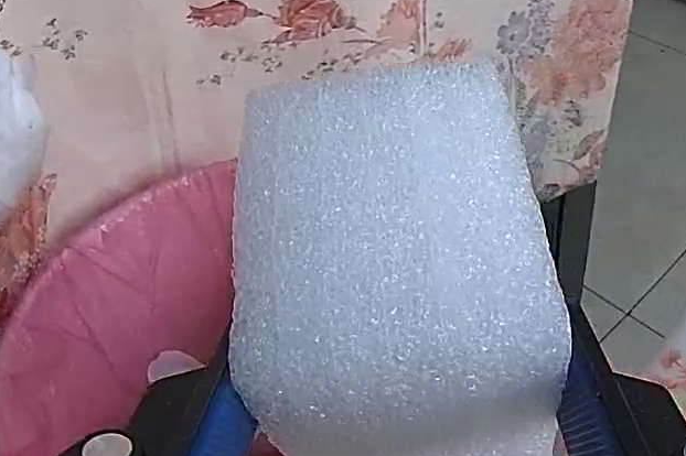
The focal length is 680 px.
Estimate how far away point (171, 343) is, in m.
0.388
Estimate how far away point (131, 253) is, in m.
0.347
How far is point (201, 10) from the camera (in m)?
0.356
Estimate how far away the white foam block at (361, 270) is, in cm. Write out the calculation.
Physical size ≈ 5.0 cm
Opposite edges: (235, 278), (552, 260)
Size in pixels = √((552 − 235)² + (278 − 260)²) = 318 px
Distance from the camera = focal length × physical size / size in pixels = 680 × 5.0 / 318 = 10.7 cm
